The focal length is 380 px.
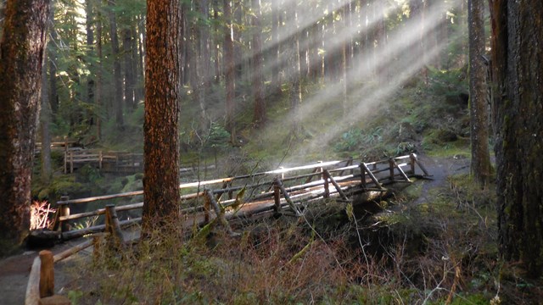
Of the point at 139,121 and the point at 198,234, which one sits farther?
the point at 139,121

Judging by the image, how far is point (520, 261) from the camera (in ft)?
14.3

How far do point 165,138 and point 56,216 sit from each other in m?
3.13

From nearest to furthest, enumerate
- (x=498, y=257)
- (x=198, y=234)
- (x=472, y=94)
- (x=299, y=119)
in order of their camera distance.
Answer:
(x=498, y=257), (x=198, y=234), (x=472, y=94), (x=299, y=119)

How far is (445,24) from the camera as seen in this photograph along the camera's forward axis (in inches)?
1329

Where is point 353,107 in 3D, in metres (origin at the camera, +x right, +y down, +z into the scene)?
(6.02, -3.34, 28.05)

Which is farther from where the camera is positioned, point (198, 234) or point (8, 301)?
point (198, 234)

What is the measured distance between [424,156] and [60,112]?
31.8 meters

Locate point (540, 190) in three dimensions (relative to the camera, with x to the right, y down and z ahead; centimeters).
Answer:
(304, 43, 430)

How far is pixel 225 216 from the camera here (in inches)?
333

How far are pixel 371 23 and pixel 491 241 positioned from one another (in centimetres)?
2917

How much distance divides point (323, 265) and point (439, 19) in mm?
33559

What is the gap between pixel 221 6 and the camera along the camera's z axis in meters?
32.4

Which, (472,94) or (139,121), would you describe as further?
(139,121)

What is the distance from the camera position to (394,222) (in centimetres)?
974

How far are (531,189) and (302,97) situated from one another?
28113mm

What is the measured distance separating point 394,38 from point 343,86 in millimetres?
8159

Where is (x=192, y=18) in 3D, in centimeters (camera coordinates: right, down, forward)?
(-494, -837, 2372)

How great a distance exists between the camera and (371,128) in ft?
79.9

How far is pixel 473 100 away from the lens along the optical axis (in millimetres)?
11969

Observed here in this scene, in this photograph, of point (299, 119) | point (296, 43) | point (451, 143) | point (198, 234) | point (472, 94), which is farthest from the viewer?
point (296, 43)

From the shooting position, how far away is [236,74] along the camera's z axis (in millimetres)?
37938

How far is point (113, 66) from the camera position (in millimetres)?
37219
